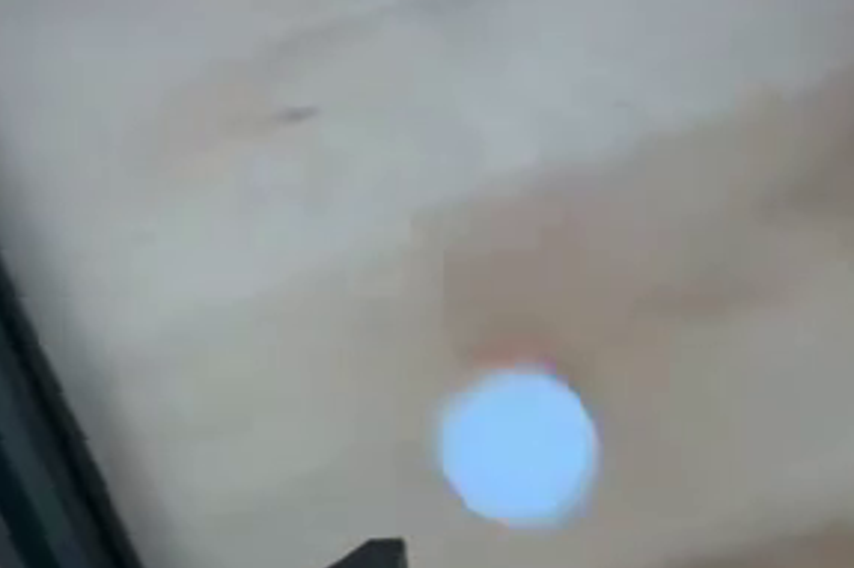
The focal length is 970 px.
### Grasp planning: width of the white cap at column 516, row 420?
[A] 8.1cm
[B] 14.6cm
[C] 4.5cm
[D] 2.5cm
D

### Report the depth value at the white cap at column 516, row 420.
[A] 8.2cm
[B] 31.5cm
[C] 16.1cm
C

